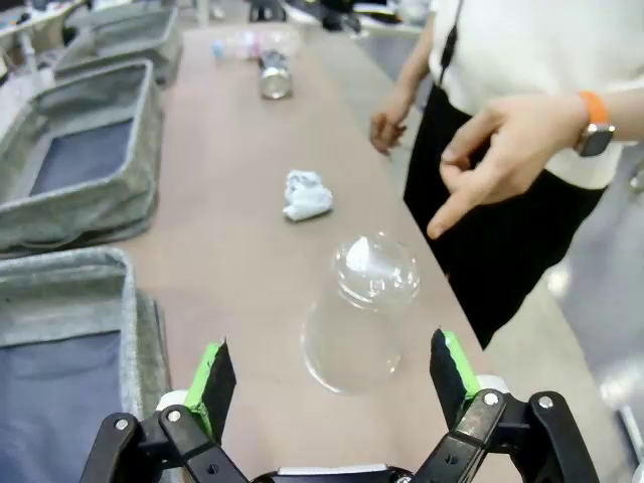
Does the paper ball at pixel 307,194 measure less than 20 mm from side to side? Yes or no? no
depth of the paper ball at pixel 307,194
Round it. 37 cm
